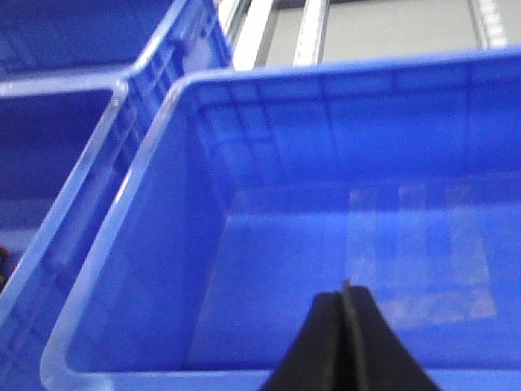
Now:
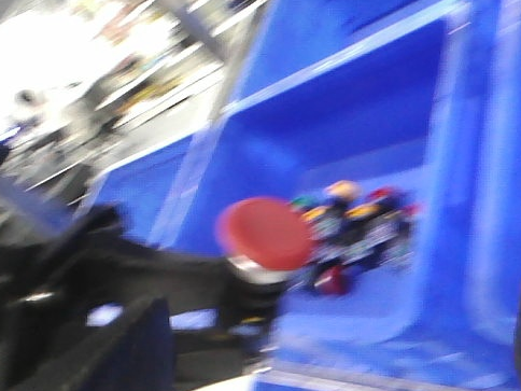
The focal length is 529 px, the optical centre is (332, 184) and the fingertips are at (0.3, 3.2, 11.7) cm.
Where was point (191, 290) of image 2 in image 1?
out of view
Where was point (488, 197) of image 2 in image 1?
[91, 261]
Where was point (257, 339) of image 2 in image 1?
out of view
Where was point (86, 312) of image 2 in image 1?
out of view
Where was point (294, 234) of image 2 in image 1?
out of view
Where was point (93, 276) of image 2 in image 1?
out of view
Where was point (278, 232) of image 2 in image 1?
out of view
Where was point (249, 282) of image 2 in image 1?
out of view
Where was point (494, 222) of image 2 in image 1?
[86, 284]
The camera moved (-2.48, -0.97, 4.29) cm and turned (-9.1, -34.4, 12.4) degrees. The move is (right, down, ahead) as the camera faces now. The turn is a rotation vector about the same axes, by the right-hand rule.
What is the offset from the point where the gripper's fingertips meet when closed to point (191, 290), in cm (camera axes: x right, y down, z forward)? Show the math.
Match in image 1: out of view, so can't triangulate
Estimated depth: about 22.9 cm
Right of the camera = (x - centre x) * depth / focal length = (191 - 332) * 22.9 / 529 = -6.1 cm
Down from the camera = (y - centre y) * depth / focal length = (290 - 184) * 22.9 / 529 = 4.6 cm
Offset = (right, down, depth) - fingertips = (-6.1, 4.6, 22.9) - (0.3, 3.2, 11.7) = (-6.4, 1.4, 11.2) cm
Between the fingers? no
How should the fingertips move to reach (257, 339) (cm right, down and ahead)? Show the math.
Match in image 1: out of view, so can't triangulate
Estimated depth: about 22.0 cm
Right of the camera = (x - centre x) * depth / focal length = (257 - 332) * 22.0 / 529 = -3.1 cm
Down from the camera = (y - centre y) * depth / focal length = (339 - 184) * 22.0 / 529 = 6.4 cm
Offset = (right, down, depth) - fingertips = (-3.1, 6.4, 22.0) - (0.3, 3.2, 11.7) = (-3.4, 3.2, 10.3) cm
Between the fingers? no
